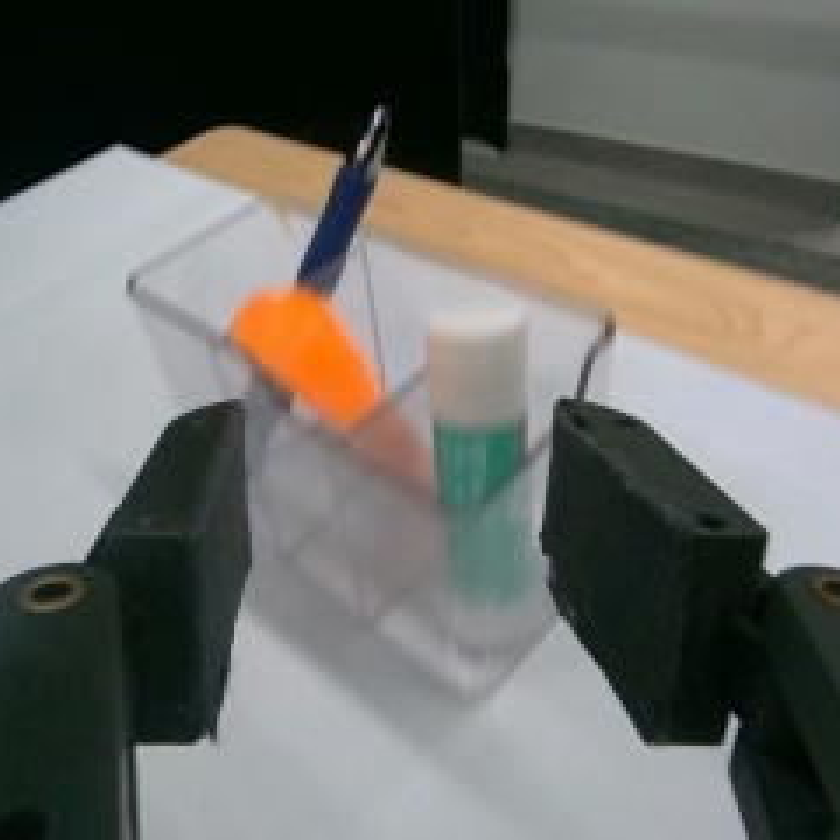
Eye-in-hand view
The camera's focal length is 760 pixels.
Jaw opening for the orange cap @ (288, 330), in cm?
2
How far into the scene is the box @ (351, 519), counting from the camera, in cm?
20
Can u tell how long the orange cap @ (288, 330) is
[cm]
4
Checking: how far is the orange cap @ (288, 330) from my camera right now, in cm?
19
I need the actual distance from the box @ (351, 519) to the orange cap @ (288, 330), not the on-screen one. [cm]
5
